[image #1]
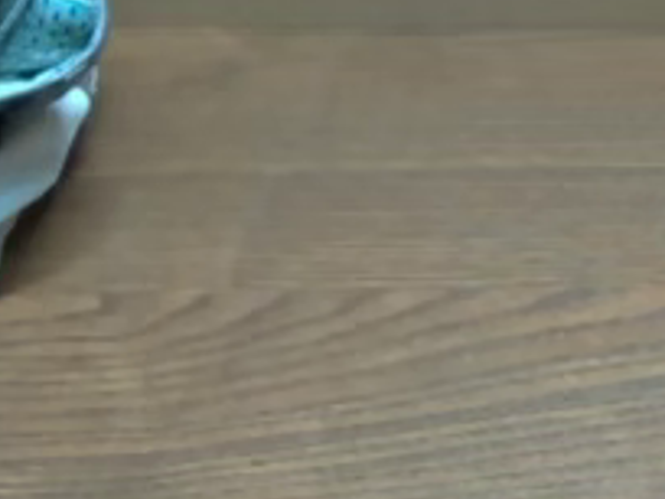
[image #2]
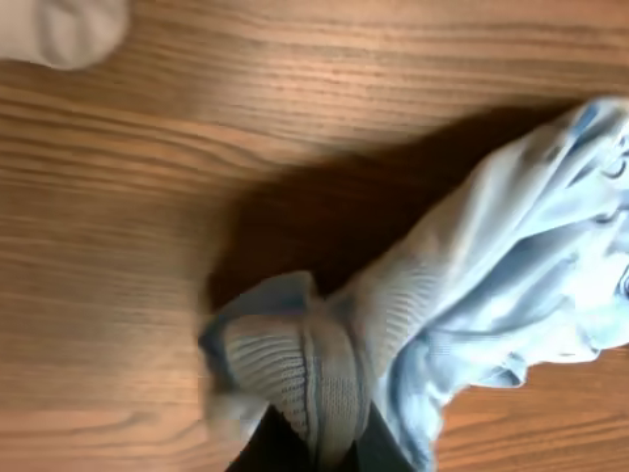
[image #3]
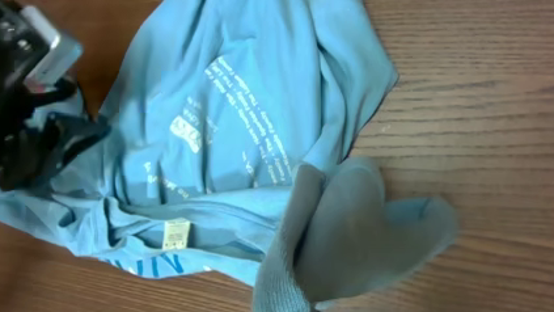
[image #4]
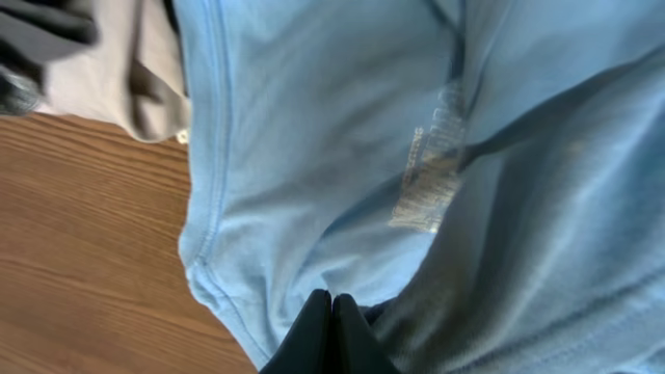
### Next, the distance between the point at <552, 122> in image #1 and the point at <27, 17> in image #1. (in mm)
Approx. 251 mm

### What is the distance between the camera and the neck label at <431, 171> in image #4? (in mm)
Approx. 171 mm

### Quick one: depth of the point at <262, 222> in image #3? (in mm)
Approx. 362 mm

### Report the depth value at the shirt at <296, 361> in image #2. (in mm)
Approx. 85 mm

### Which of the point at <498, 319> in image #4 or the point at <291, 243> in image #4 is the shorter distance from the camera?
The point at <498, 319> in image #4

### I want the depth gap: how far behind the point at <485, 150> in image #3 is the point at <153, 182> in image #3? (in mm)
Approx. 79 mm

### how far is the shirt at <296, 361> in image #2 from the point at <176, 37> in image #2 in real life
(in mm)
Approx. 160 mm

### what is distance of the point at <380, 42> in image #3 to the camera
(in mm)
Approx. 359 mm

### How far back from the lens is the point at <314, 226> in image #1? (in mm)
Approx. 445 mm

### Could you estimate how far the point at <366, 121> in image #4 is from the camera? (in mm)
Approx. 170 mm

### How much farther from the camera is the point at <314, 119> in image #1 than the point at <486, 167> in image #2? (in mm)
313 mm

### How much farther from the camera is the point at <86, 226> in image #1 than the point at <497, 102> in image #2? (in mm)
226 mm

